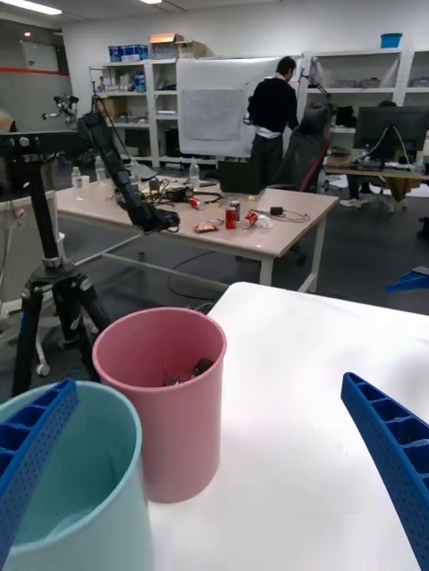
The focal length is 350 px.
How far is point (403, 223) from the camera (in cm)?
399.5
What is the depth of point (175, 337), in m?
0.53
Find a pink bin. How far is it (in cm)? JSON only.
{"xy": [179, 428], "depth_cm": 40.7}
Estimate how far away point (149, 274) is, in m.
2.96
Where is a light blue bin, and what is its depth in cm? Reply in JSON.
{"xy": [80, 500], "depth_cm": 43.9}
